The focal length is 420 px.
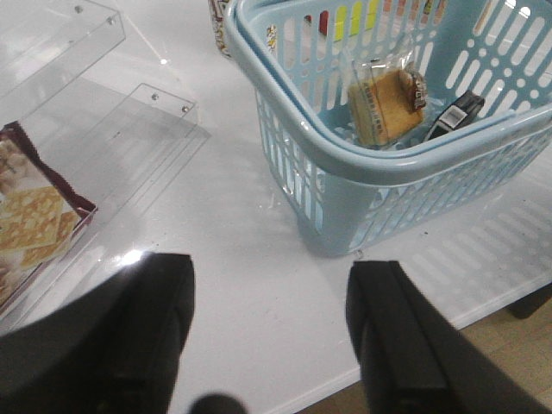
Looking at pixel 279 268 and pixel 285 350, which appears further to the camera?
pixel 279 268

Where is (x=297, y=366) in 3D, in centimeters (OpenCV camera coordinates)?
(1.7, 15.2, 36.1)

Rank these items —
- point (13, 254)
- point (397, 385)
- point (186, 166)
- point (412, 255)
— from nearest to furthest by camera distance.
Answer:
point (397, 385)
point (13, 254)
point (412, 255)
point (186, 166)

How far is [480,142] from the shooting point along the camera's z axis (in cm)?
27.5

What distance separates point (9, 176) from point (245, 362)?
248 millimetres

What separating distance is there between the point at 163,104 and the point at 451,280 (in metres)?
0.395

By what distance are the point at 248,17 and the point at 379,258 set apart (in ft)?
0.837

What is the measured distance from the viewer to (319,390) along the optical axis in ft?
1.149

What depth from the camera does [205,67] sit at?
0.594 m

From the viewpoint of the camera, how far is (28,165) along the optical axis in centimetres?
35.8

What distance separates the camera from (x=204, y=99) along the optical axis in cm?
55.6

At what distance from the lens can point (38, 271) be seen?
38.4 cm

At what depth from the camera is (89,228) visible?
0.435 metres

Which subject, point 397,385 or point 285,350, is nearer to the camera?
point 397,385

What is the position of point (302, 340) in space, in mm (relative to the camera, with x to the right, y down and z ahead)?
(23, 134, 374)

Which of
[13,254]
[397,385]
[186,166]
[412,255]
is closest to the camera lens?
[397,385]

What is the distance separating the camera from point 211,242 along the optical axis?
43.0cm

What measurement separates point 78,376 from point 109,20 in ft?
1.501

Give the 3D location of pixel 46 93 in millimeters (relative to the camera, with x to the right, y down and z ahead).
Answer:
(-218, -89, 403)

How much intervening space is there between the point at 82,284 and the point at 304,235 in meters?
0.219

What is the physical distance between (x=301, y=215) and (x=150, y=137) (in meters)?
0.215

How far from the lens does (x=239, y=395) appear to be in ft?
1.139

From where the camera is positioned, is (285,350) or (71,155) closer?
(285,350)
